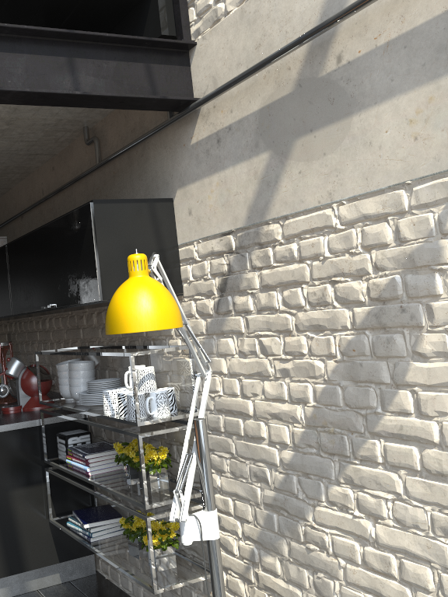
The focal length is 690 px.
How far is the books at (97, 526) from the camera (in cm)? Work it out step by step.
Endpoints: (66, 524), (121, 526)
True span ≈ 27.7 cm
Apparent span = √((121 - 66)² + (526 - 524)²) = 55 px
Depth = focal length · true span / apparent span = 690 · 27.7 / 55 = 347.5 cm
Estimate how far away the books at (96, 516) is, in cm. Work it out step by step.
Endpoints: (75, 520), (120, 514)
True span ≈ 23.1 cm
Apparent span = √((120 - 75)² + (520 - 514)²) = 45 px
Depth = focal length · true span / apparent span = 690 · 23.1 / 45 = 354.2 cm
